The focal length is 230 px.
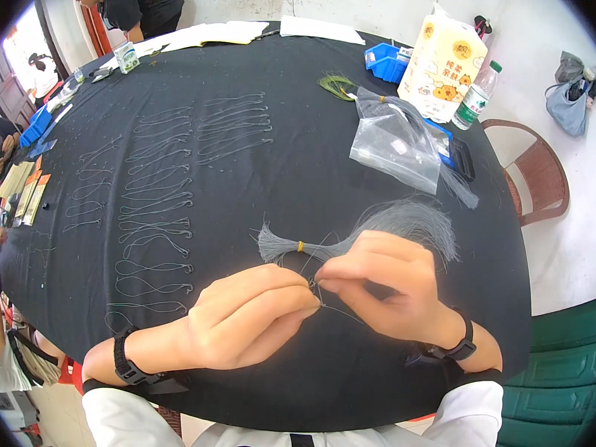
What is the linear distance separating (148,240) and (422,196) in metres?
0.438

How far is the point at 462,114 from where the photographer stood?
16.11 inches

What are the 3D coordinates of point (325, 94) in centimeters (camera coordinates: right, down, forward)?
(5.8, -27.6, 43.1)

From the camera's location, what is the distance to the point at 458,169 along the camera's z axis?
14.65 inches

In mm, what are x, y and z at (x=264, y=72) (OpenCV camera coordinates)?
(-77, -354, 449)

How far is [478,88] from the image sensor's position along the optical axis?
1.089ft

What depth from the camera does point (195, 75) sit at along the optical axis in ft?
1.446

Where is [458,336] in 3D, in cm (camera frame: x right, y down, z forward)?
(16.7, 11.6, 17.3)

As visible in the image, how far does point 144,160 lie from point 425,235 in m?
0.489

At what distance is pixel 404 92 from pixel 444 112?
0.110m

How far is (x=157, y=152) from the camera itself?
1.101 ft

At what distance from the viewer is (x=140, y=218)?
0.938 ft

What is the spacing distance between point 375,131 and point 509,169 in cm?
97.9

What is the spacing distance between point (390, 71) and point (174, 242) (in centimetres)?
59.5

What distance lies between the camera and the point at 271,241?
0.292m

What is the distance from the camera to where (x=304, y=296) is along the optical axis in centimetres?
12.3

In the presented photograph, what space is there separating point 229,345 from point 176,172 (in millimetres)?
301

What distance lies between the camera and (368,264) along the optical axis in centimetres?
13.1
